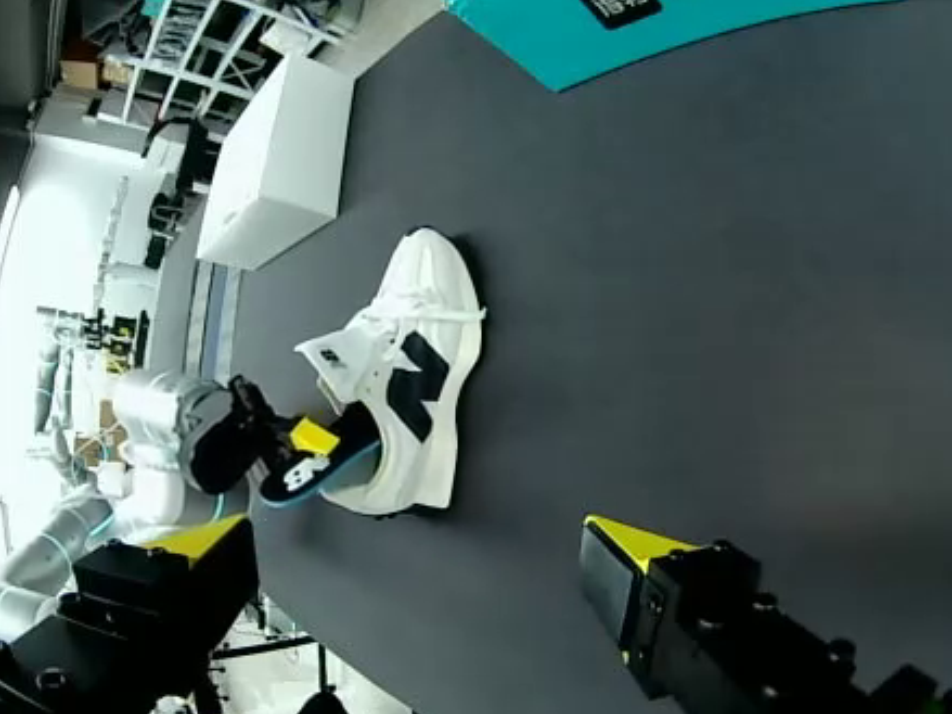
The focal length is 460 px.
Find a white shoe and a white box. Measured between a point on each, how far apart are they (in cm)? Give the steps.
White shoe: pixel (404, 357), depth ~ 40.9 cm
White box: pixel (274, 192), depth ~ 62.1 cm
Offset across the image ~ 31.8 cm
Depth offset = 62.1 - 40.9 = 21.2 cm
Total distance = sqrt(offset across the image**2 + depth offset**2) = sqrt(31.8**2 + 21.2**2) = 38.2 cm
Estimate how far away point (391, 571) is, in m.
0.502
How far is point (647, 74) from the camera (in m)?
0.314
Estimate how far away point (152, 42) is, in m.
2.615
